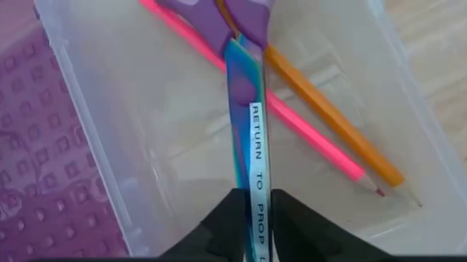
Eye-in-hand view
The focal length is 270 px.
<question>To swap the orange pencil located at (332, 118) and the purple-handled scissors located at (249, 127), which way should someone at the camera slide the orange pencil located at (332, 118), left or right?</question>
<answer>left</answer>
<question>If a tool must reach the orange pencil located at (332, 118) from the side not facing the purple-handled scissors located at (249, 127), is that left or right, from the camera's view?</question>
<answer>right</answer>
